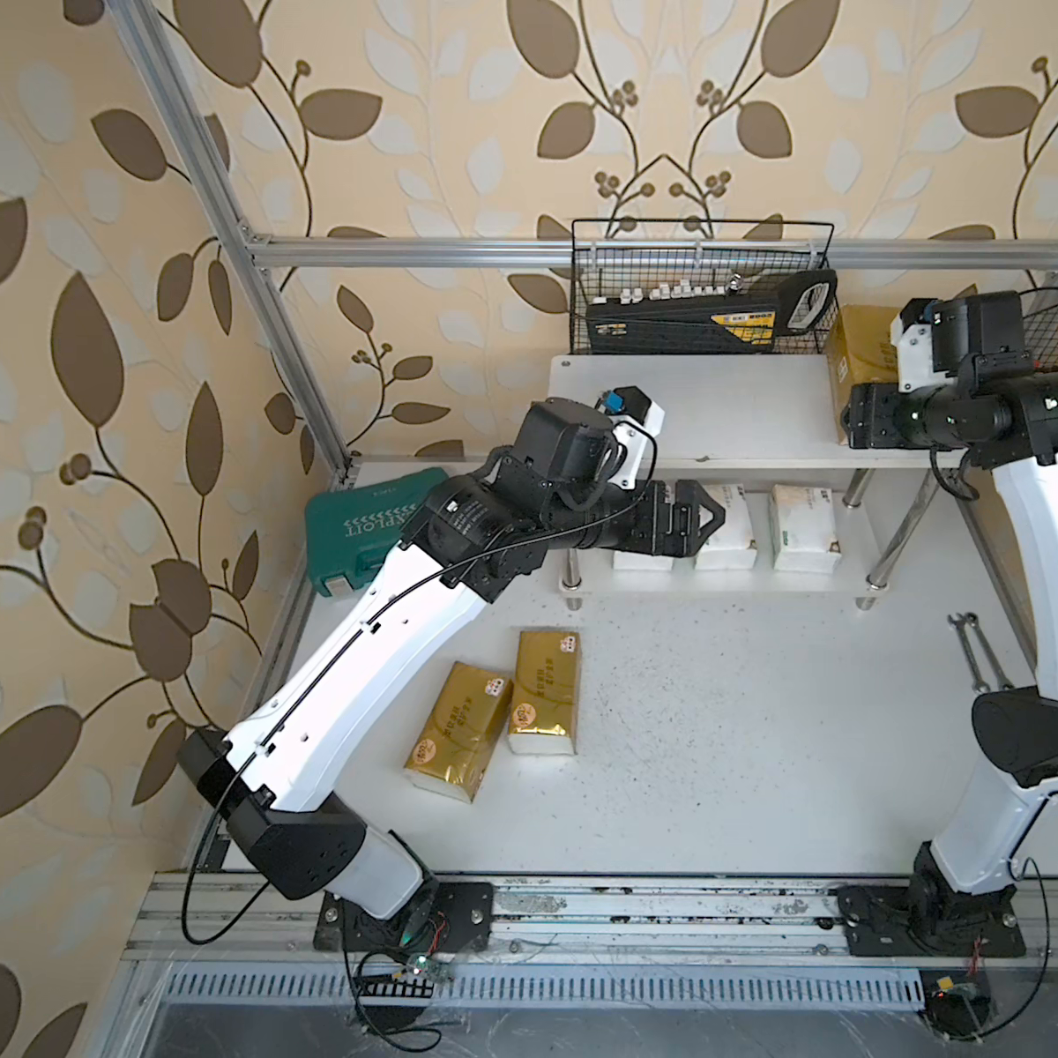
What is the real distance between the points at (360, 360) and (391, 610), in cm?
80.1
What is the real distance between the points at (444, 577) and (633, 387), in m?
0.253
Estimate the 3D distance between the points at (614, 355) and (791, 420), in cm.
25.4
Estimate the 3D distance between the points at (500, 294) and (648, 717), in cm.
67.2
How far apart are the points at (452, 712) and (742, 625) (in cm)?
45.5
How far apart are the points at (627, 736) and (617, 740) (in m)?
0.016
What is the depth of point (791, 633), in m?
0.998
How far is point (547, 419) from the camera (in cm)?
47.0
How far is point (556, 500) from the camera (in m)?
0.508
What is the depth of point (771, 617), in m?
1.020
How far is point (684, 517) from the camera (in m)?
0.556
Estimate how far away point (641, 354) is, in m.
0.883
